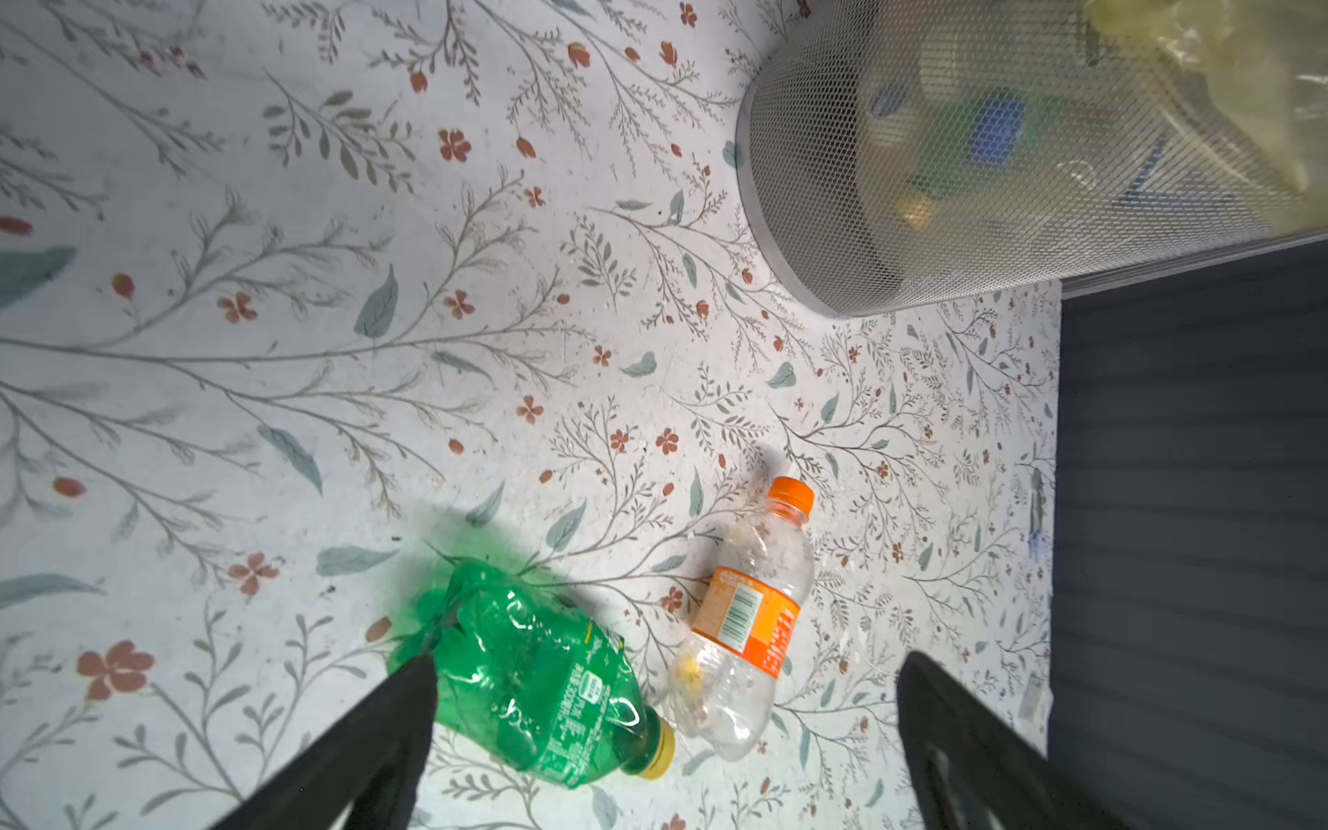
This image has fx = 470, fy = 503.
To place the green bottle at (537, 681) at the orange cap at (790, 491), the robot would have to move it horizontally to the right in the image.
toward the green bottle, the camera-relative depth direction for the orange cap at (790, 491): closer
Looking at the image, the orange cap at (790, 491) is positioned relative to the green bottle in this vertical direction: up.
